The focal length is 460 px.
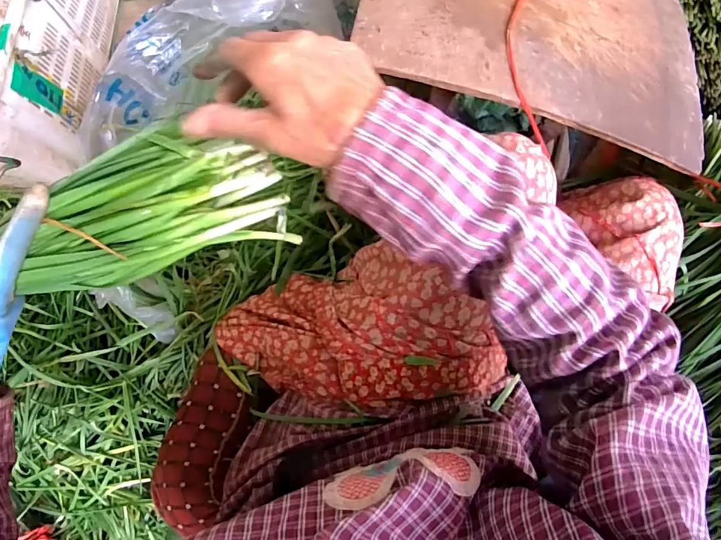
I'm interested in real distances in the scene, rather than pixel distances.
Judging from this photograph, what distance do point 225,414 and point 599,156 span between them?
786mm

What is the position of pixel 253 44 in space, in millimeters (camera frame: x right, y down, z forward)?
(-56, -130, 238)

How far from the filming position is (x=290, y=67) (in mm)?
228

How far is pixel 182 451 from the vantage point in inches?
17.34

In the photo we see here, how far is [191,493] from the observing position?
0.410 m

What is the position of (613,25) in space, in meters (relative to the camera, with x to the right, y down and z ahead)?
(0.320, -0.266, 0.424)

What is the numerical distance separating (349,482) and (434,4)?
446 millimetres

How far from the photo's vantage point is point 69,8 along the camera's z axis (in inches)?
25.06

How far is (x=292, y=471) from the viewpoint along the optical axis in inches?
15.27

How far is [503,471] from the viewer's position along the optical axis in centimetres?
32.2

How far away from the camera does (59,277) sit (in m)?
0.263

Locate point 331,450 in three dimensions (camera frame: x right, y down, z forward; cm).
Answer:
(-1.9, 16.3, 39.4)

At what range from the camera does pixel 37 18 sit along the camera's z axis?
0.545 m

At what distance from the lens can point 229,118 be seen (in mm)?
245

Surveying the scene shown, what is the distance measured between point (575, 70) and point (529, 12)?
0.266ft

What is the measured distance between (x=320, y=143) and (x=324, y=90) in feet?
0.091
